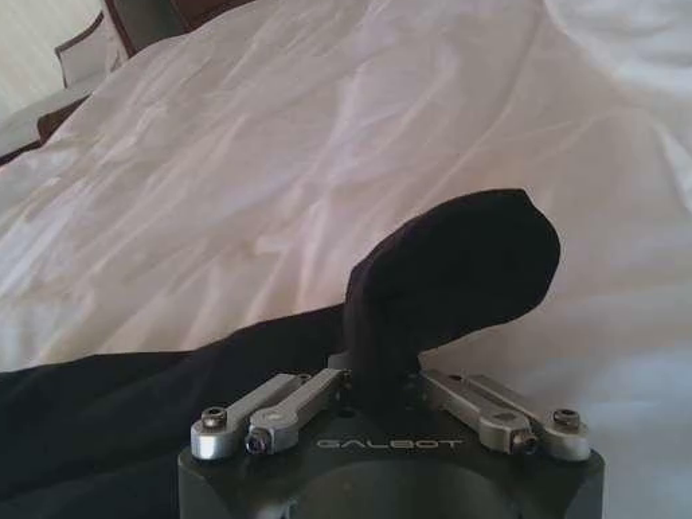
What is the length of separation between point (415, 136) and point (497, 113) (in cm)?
7.4

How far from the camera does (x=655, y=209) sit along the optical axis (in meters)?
0.303

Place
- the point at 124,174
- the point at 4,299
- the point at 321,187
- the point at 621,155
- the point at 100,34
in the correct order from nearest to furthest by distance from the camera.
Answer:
the point at 621,155 → the point at 321,187 → the point at 4,299 → the point at 124,174 → the point at 100,34

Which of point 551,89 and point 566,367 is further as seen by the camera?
point 551,89

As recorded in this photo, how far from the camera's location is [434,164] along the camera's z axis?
1.404ft

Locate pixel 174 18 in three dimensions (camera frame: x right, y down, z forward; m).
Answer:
(-1.067, -1.498, 3.203)

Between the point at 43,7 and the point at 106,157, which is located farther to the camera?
the point at 43,7

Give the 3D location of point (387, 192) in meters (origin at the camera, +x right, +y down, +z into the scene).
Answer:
(0.033, -0.054, 0.423)

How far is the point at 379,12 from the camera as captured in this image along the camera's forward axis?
76.0 cm

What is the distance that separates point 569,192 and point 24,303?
1.802 feet

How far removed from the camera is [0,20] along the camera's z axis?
3.537 metres

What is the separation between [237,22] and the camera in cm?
126.5

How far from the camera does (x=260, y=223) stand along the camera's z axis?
1.692 feet

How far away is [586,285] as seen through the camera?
282mm

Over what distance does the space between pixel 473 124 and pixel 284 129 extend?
0.257 meters

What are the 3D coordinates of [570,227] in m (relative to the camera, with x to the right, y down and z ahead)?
(0.134, -0.019, 0.312)

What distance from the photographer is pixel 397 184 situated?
16.88 inches

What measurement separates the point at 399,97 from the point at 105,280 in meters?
0.361

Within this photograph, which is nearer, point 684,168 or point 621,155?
point 684,168

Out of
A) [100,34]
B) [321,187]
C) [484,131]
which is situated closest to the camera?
[484,131]

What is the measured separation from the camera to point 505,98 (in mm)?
475

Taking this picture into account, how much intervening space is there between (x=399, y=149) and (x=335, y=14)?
1.934 feet

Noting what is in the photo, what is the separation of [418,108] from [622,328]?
0.325 meters
